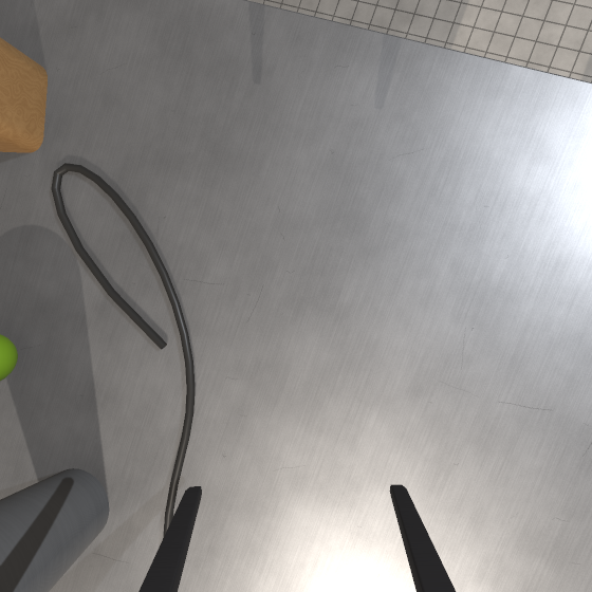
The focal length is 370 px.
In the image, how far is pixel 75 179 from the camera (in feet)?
0.904

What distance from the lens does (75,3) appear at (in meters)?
0.273

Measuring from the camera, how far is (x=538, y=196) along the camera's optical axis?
0.219 meters

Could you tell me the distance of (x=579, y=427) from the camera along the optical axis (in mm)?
217

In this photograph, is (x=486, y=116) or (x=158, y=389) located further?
(x=158, y=389)

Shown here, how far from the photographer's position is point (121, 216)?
0.269m

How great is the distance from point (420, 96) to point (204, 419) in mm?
259

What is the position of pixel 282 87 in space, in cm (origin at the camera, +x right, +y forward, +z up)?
(-0.9, 24.6, 14.0)

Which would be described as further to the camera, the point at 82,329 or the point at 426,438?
the point at 82,329

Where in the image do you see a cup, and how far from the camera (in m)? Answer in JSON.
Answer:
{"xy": [49, 529], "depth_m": 0.223}

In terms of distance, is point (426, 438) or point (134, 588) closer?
point (426, 438)

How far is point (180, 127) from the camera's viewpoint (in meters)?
0.260

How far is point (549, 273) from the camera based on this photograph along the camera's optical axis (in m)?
0.219

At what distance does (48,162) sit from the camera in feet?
0.918

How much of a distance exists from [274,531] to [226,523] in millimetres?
35

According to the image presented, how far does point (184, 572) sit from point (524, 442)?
0.251m

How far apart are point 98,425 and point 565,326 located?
324 mm

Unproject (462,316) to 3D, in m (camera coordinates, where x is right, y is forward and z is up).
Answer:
(0.104, 0.228, -0.013)
